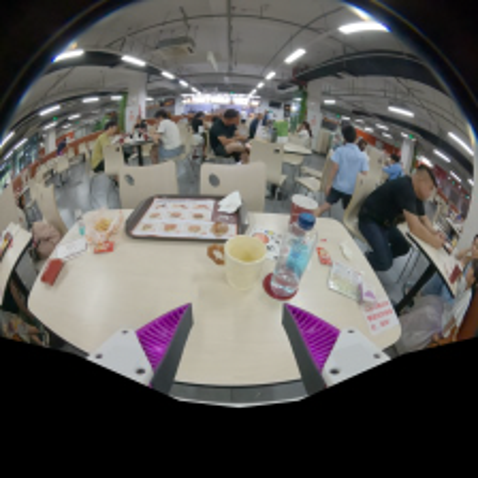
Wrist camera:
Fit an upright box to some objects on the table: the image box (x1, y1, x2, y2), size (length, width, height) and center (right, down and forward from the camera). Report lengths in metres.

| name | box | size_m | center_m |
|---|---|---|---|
| yellow cup | [207, 235, 267, 290] | [0.124, 0.085, 0.102] | [-0.005, 0.057, 0.433] |

